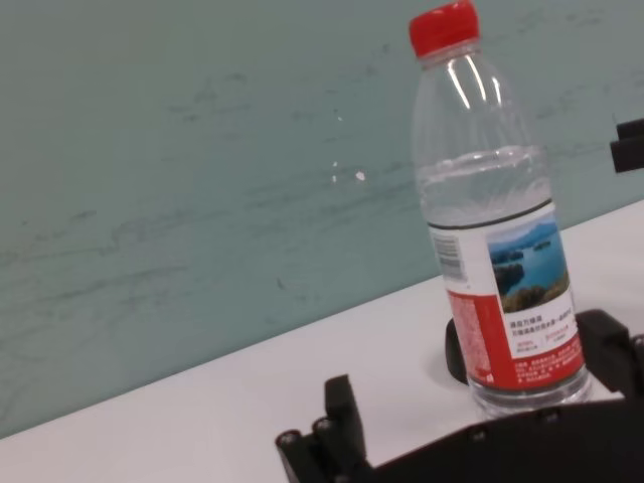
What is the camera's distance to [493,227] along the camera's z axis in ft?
0.93

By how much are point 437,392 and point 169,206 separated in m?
0.28

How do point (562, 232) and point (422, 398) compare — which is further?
point (562, 232)

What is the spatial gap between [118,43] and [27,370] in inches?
11.27

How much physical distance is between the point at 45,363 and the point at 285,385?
0.22 meters

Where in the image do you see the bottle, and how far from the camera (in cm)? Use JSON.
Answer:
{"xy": [500, 215], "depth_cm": 28.2}

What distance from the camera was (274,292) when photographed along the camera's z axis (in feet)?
1.89

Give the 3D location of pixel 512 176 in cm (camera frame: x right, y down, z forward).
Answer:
(8.5, -3.5, 28.1)

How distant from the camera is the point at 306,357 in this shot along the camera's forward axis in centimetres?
51.4

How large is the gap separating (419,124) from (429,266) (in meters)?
0.33

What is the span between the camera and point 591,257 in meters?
0.56

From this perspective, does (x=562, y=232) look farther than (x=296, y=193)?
Yes

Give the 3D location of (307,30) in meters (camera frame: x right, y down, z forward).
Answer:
(-0.020, -0.199, 0.546)

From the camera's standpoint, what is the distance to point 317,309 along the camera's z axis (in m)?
0.59

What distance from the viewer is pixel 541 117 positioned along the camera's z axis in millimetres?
632

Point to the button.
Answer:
(455, 350)

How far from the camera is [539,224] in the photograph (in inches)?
11.28

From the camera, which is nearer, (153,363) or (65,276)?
(65,276)

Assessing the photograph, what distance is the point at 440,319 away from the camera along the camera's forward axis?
0.52 meters
